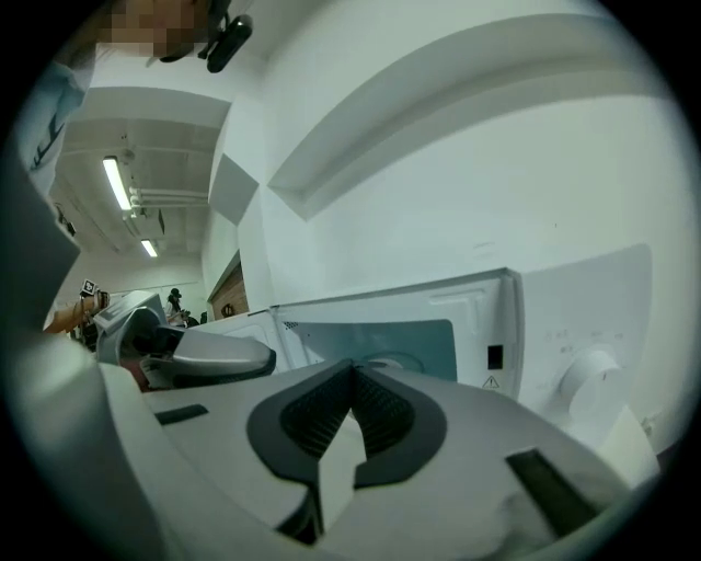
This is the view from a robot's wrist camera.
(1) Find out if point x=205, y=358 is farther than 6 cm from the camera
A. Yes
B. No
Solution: A
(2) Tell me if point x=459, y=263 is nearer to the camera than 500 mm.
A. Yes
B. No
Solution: A
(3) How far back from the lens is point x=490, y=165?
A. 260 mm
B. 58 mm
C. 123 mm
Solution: A
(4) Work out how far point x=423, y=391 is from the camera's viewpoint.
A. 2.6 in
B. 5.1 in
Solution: A
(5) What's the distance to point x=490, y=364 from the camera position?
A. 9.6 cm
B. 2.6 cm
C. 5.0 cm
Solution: A
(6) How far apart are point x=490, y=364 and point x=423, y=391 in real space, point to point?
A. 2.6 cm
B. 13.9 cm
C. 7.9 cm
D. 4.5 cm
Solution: C
